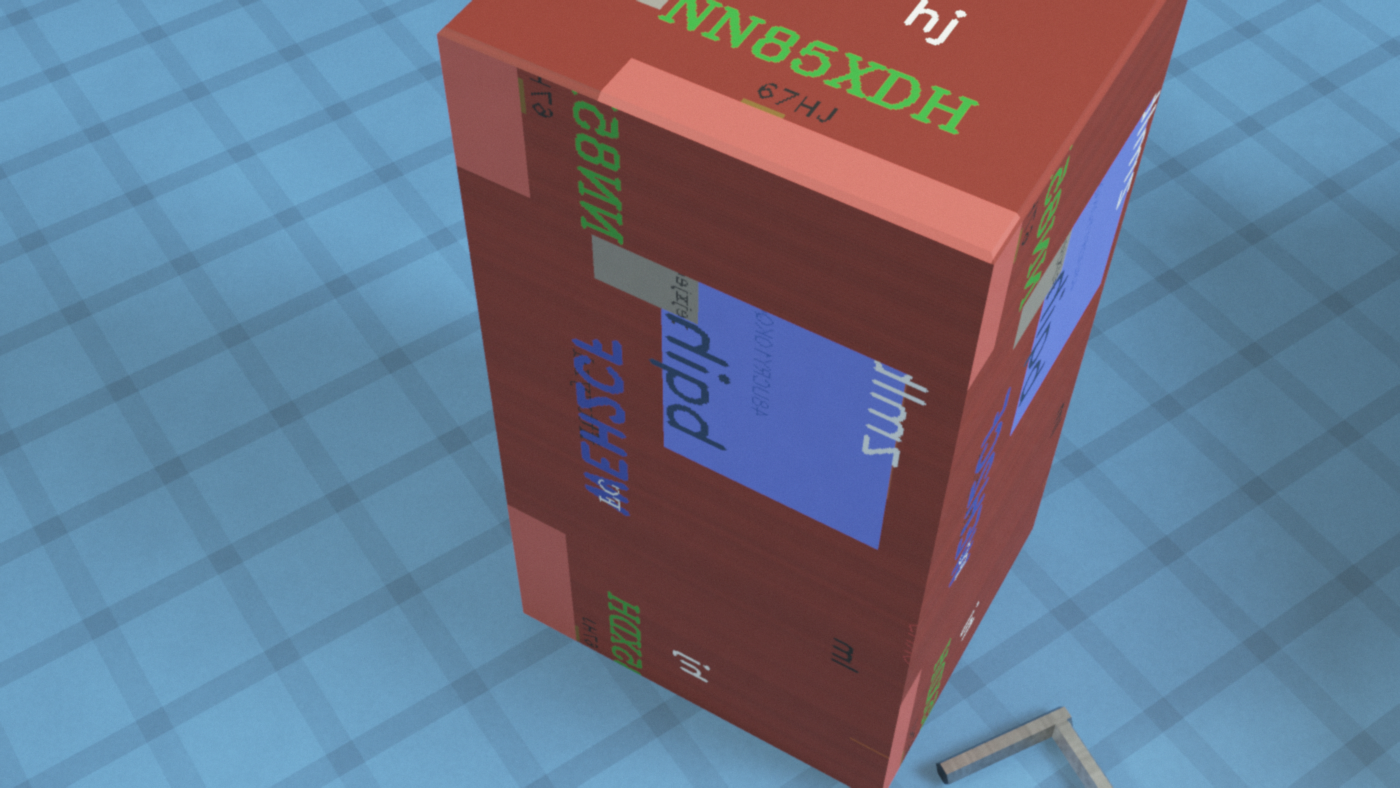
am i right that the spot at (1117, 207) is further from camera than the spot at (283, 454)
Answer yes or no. no
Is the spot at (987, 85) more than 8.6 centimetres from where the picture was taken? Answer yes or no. yes
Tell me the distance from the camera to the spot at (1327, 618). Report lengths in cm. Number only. 30
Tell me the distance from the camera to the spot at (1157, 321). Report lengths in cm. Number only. 34
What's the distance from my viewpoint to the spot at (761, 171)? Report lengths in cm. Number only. 18
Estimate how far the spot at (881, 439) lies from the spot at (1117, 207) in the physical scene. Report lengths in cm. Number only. 6
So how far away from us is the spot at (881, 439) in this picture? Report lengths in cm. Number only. 20
